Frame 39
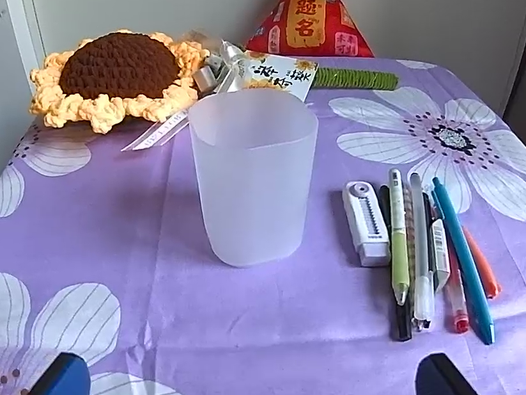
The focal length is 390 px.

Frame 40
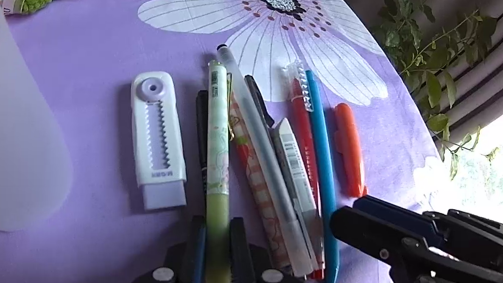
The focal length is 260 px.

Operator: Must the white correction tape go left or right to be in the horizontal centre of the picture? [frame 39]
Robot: Left.
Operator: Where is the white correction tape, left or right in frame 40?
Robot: Left.
